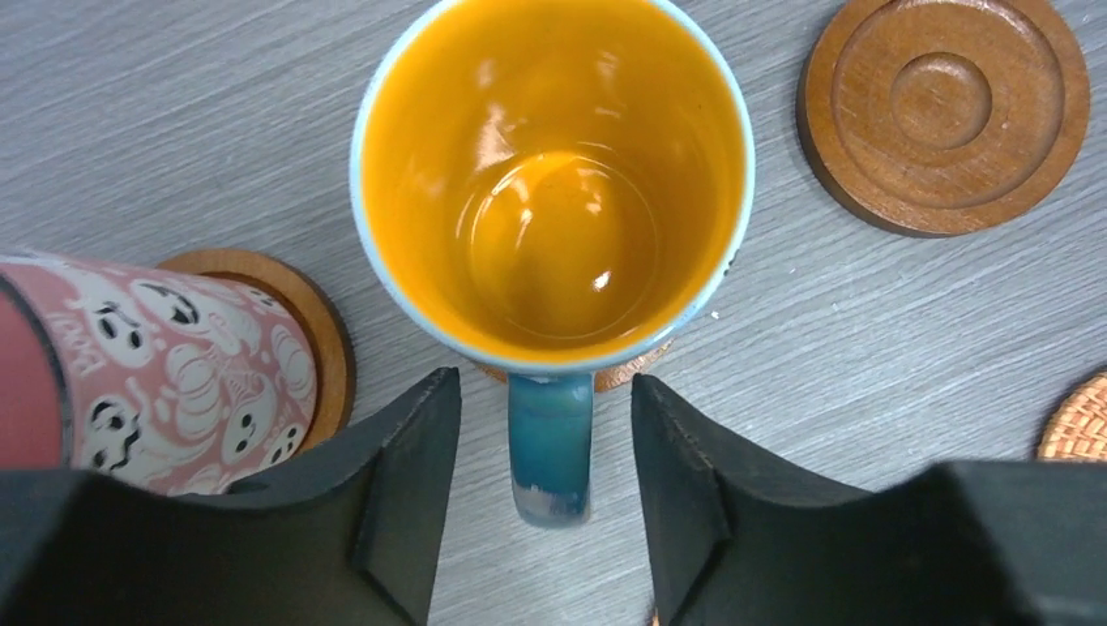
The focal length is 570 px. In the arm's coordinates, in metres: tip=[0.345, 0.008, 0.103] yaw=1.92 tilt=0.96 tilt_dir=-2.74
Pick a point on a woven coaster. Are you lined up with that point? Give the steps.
Woven coaster: pixel (1073, 440)
Where the gripper would land, going straight down: (543, 384)
Gap right in the picture: about 0.203 m
Gap up in the picture: about -0.025 m
Picture right, in the arm's axes = (cos(yaw), sin(yaw)) = (cos(1.92), sin(1.92)) = (-0.342, 0.940)
Picture up, in the arm's axes = (-sin(yaw), cos(yaw)) = (-0.940, -0.342)
Move = gap right * picture right + gap up * picture up = 0.203 * (-0.342, 0.940) + (-0.025) * (-0.940, -0.342) = (-0.046, 0.199) m
Target = tip + move = (0.345, 0.008) + (-0.046, 0.199) = (0.299, 0.207) m
Distance to move = sqrt((-0.046)^2 + 0.199^2) = 0.204 m
Lined up (within 0.02 m)? 0.204 >= 0.02, so no
